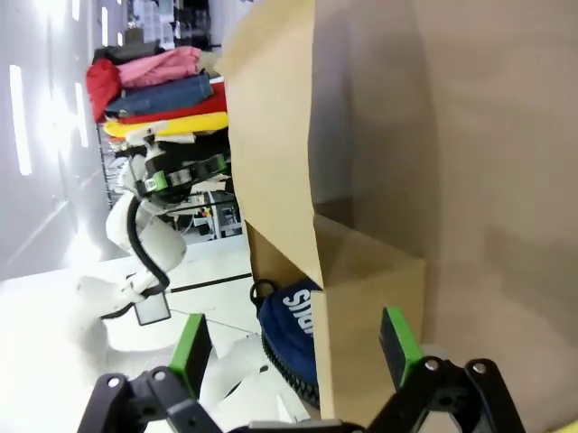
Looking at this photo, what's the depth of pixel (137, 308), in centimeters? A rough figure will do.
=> 104 centimeters
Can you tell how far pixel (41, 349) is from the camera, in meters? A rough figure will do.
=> 1.49 meters
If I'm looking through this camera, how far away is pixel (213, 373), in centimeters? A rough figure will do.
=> 76 centimeters
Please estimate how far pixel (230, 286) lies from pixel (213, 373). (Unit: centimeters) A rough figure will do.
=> 46 centimeters
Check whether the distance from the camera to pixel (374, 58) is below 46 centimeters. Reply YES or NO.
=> YES
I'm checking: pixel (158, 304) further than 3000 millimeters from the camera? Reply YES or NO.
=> NO
